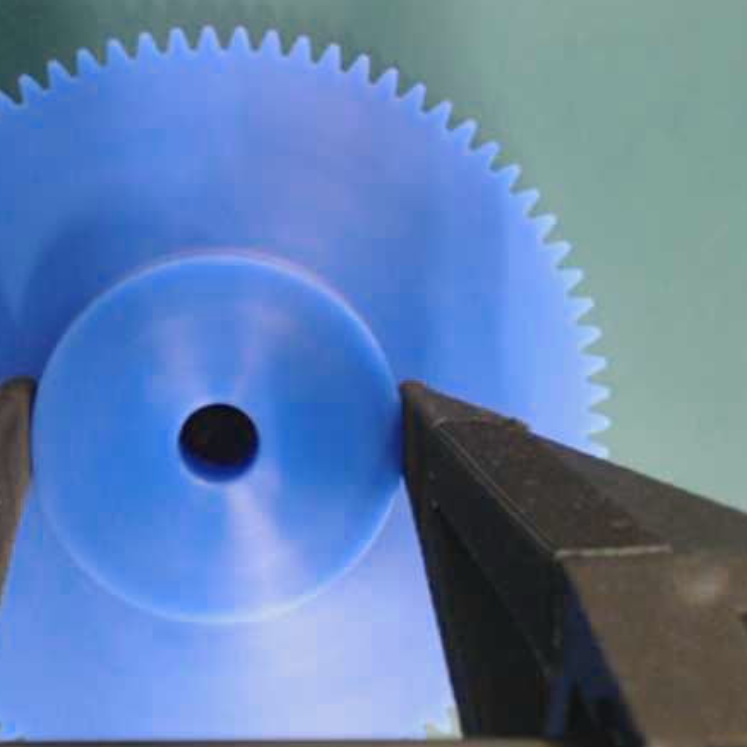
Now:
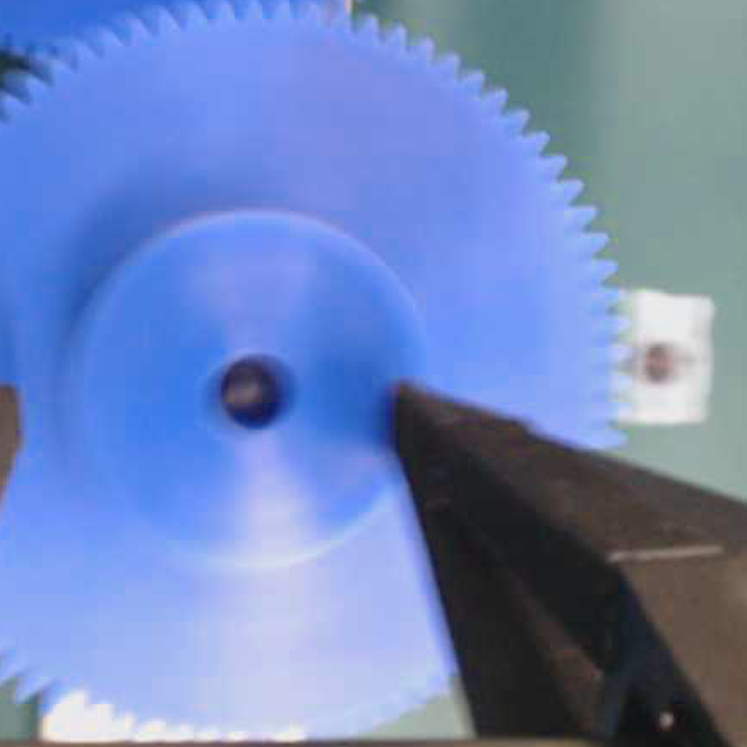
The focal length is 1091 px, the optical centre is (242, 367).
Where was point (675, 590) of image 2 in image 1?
on the gripper
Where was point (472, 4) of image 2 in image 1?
out of view
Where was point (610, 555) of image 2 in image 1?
on the gripper
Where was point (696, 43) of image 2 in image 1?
out of view
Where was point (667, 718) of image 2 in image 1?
on the gripper
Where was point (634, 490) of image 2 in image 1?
on the gripper
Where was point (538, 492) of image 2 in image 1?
on the gripper
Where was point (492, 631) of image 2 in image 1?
on the gripper
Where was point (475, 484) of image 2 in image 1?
on the gripper
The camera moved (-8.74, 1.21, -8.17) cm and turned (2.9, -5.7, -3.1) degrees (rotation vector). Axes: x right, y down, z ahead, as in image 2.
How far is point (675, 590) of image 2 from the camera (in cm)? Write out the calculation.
Match in image 1: it moves with the camera, so can't triangulate
Depth by eye ~ 9.0 cm
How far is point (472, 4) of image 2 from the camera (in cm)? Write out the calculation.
Match in image 1: out of view, so can't triangulate
Depth by eye ~ 26.9 cm
